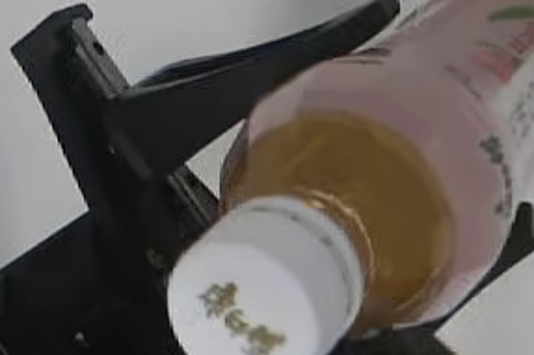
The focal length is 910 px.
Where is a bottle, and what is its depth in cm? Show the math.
Pixel: (428, 155)
Edges: (310, 69), (447, 315)
Apparent span = √((447 - 310)² + (315 - 69)²) = 282 px
Actual span ≈ 5.2 cm
Depth = focal length × actual span / apparent span = 910 × 5.2 / 282 = 16.8 cm
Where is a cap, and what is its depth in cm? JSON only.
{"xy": [261, 298], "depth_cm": 12.8}
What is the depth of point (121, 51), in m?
0.436
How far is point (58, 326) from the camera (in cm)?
22.1
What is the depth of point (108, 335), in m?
0.220
